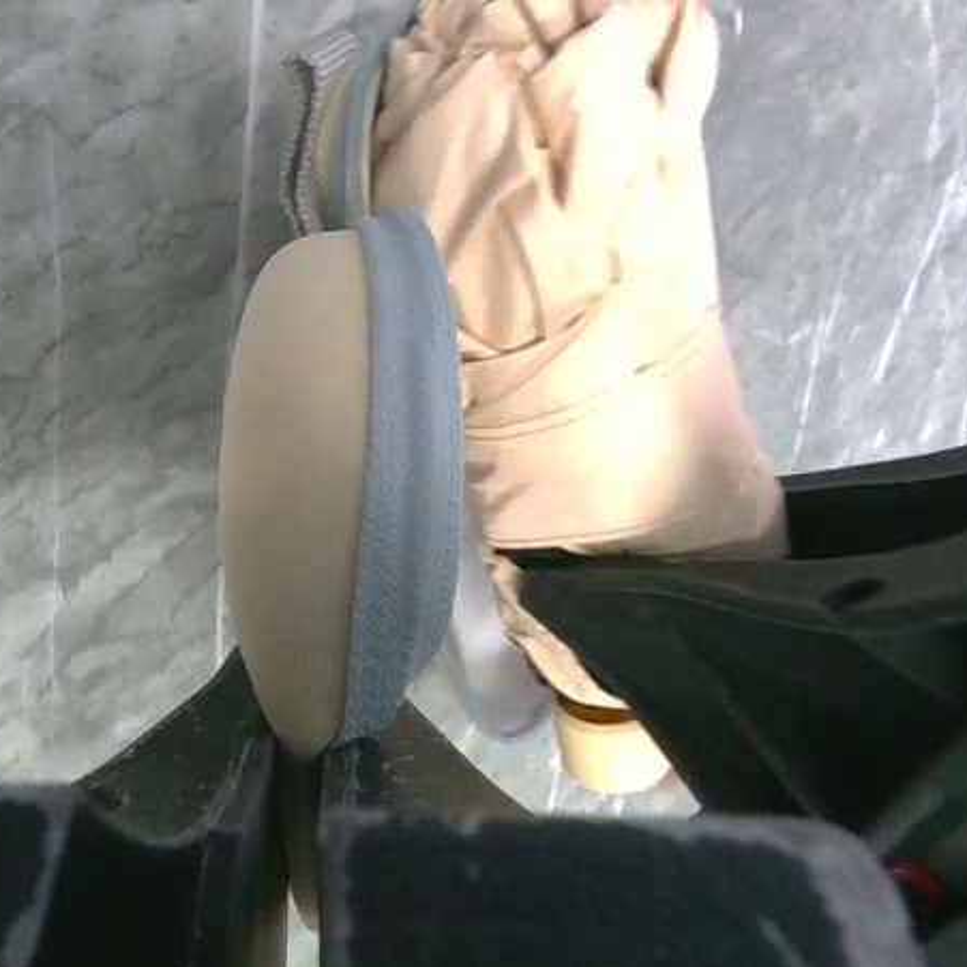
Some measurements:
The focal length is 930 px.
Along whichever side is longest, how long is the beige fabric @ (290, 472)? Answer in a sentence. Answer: Lengthwise, the beige fabric @ (290, 472) comes in at around 53 millimetres.
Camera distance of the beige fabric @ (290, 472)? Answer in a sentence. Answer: The beige fabric @ (290, 472) appears at a camera distance of 92 millimetres.
